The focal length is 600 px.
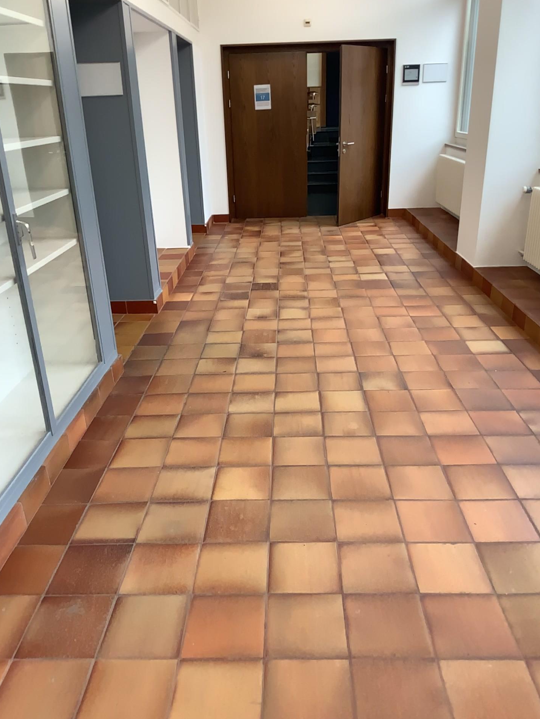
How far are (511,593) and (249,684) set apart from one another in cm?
89

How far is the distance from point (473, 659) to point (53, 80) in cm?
299

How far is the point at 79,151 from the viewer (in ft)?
10.2

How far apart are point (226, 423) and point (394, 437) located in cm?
84

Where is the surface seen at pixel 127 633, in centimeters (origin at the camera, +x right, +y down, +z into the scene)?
(-44, 84, 186)

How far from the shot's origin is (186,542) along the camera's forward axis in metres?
2.25

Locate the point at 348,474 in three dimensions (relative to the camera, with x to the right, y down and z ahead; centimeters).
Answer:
(34, 50, 263)

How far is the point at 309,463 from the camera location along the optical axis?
2.72 m

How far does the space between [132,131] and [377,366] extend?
8.18 ft

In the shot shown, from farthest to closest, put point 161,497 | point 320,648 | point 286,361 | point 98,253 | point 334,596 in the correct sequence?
point 286,361 → point 98,253 → point 161,497 → point 334,596 → point 320,648

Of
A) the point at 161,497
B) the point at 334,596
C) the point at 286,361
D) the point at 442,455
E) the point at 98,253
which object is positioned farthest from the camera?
the point at 286,361

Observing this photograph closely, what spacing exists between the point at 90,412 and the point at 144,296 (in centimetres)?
173

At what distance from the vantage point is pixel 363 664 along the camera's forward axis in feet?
5.68

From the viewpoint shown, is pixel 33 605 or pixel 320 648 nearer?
pixel 320 648

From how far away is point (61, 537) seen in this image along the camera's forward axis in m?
2.29

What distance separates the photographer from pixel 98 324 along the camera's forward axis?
11.4 ft

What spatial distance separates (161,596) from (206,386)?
5.31 feet

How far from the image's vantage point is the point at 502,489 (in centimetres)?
249

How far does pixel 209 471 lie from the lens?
268 cm

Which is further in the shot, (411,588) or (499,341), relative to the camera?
(499,341)

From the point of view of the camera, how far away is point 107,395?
3.41 meters

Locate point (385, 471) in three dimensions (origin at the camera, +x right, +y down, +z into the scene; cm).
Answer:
(50, 49, 264)

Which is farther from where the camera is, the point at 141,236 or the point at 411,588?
the point at 141,236
